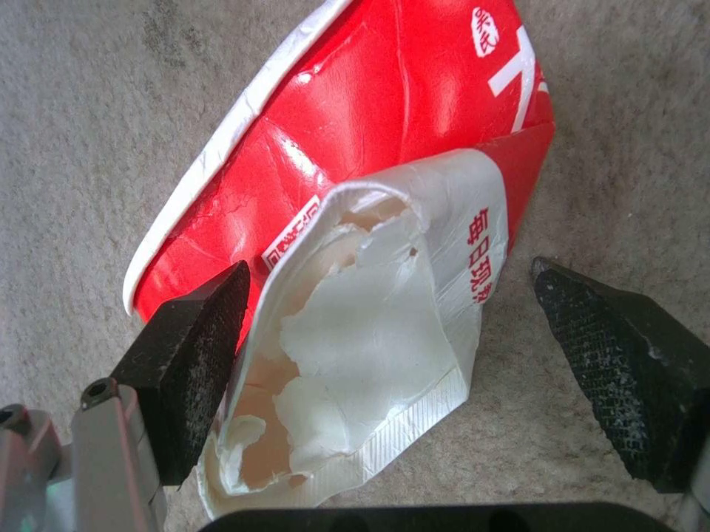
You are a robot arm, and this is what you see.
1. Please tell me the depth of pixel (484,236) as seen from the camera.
around 123 millimetres
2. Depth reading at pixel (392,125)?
around 159 millimetres
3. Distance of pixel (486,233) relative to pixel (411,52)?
around 72 millimetres
